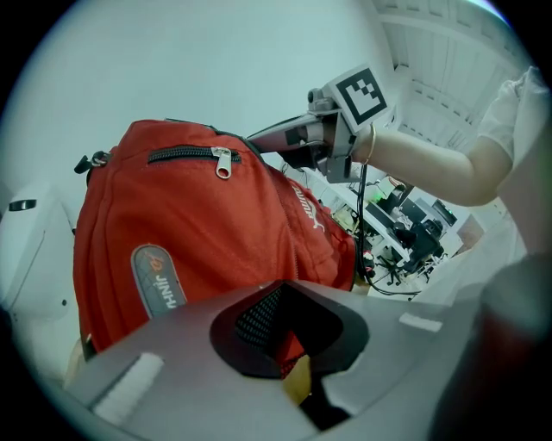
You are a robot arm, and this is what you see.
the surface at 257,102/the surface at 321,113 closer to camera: the surface at 321,113
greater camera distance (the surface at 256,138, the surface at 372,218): the surface at 372,218
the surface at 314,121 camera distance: 14.7 centimetres
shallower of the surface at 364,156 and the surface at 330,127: the surface at 330,127
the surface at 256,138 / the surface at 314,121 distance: 8.3 centimetres
